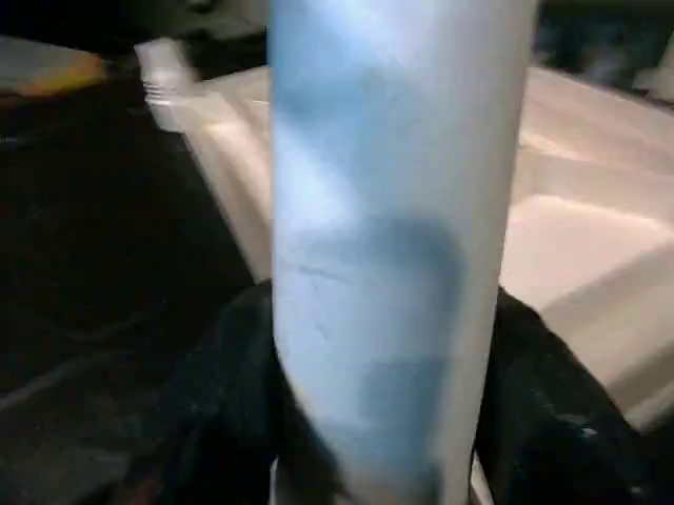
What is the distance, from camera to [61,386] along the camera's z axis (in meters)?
0.276

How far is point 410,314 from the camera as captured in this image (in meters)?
0.063

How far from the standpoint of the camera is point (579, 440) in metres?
0.061

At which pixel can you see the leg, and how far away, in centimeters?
[390,210], 5.8 centimeters

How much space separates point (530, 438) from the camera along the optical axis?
0.067 metres

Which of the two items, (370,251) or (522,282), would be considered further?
(522,282)

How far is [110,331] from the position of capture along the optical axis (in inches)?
12.01

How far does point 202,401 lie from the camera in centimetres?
6.3

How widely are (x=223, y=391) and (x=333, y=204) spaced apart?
33 mm

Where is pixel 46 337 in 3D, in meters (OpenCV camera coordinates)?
(-0.216, 0.060, 0.305)

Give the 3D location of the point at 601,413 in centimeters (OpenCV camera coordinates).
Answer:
(4.0, 2.4, 6.1)

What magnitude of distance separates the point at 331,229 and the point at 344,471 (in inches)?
1.80

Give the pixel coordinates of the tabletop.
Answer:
[116,231]

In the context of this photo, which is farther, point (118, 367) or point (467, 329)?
point (118, 367)

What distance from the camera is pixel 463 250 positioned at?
6.3 centimetres

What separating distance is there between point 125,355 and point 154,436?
0.862 ft

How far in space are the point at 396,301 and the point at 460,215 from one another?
0.052ft

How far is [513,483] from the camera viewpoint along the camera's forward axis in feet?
0.230
